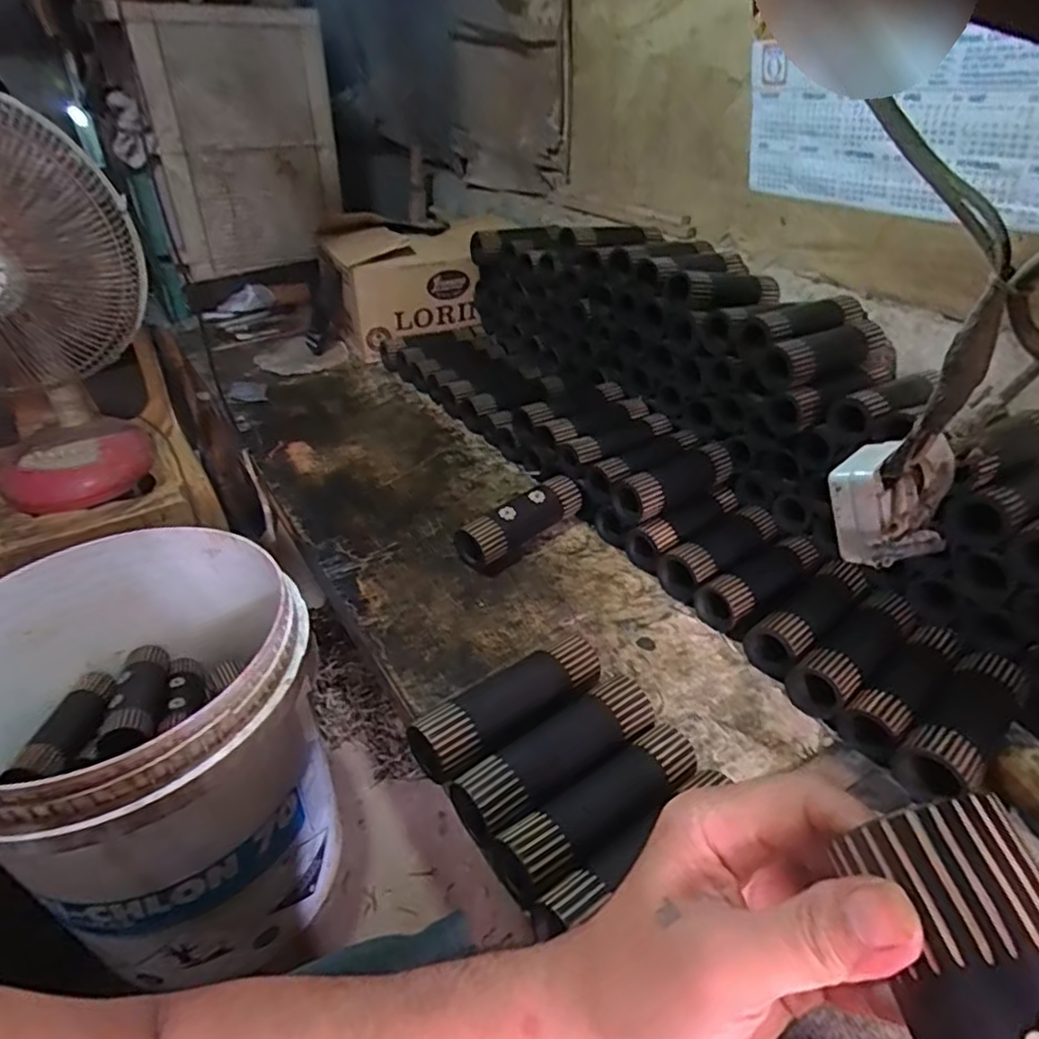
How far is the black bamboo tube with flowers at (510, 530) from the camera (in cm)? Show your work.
Edges: (461, 559), (581, 491)
Real size ≈ 17.5 cm
Size in the image = √((581 − 461)² + (559 − 491)²) = 138 px
Focal length ≈ 650 px
Distance from the camera = focal length × real size ÷ size in the image = 650 × 17.5 ÷ 138 = 82.4 cm
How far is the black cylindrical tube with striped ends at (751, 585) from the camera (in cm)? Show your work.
Edges: (704, 623), (811, 538)
Real size ≈ 15.9 cm
Size in the image = √((811 − 704)² + (623 − 538)²) = 137 px
Distance from the camera = focal length × real size ÷ size in the image = 650 × 15.9 ÷ 137 = 75.4 cm
